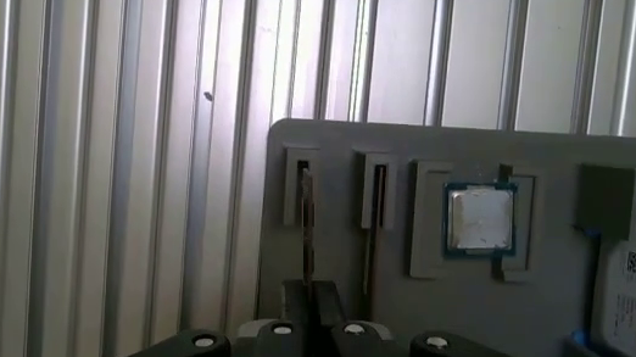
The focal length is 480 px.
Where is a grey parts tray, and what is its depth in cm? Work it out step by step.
Position in the image: (519, 303)
Edges: (262, 231), (596, 254)
Size in pixels = √((596 - 262)² + (254 - 231)²) = 335 px
Actual size ≈ 17.3 cm
Distance from the camera = focal length · actual size / size in pixels = 480 · 17.3 / 335 = 24.8 cm
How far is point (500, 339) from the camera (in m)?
0.248
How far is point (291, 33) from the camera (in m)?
0.246
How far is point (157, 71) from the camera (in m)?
0.246
